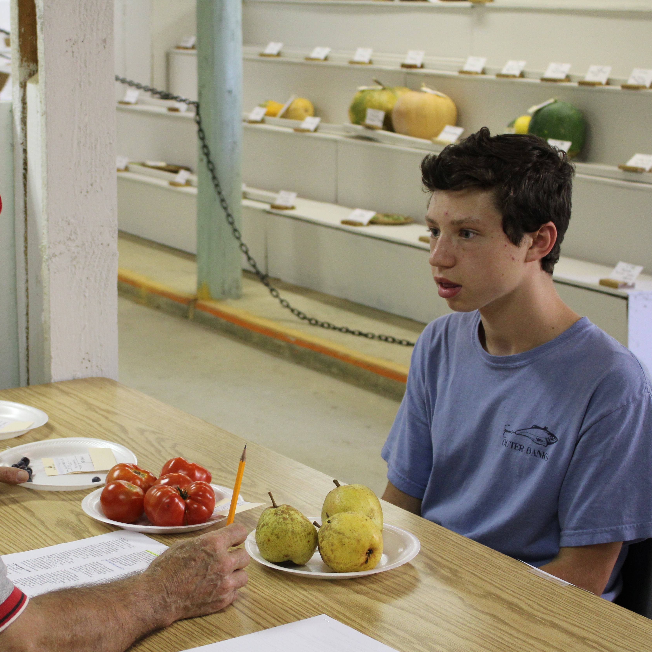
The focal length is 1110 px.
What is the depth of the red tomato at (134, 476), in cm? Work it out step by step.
Endpoints: (108, 471), (156, 480)
True span ≈ 9.7 cm
Span in pixels = √((156 - 108)² + (480 - 471)²) = 49 px
Depth = focal length · true span / span in pixels = 1110 · 9.7 / 49 = 219.7 cm
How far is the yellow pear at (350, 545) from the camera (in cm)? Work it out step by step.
Endpoints: (318, 542), (383, 542)
True span ≈ 11.1 cm
Span in pixels = 383 - 318 = 65 px
Depth = focal length · true span / span in pixels = 1110 · 11.1 / 65 = 189.6 cm
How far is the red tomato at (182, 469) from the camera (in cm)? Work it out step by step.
Endpoints: (161, 470), (211, 475)
True span ≈ 10.2 cm
Span in pixels = √((211 - 161)² + (475 - 470)²) = 50 px
Depth = focal length · true span / span in pixels = 1110 · 10.2 / 50 = 226.4 cm
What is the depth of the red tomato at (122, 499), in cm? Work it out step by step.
Endpoints: (100, 501), (143, 501)
True span ≈ 8.2 cm
Span in pixels = 143 - 100 = 43 px
Depth = focal length · true span / span in pixels = 1110 · 8.2 / 43 = 211.7 cm
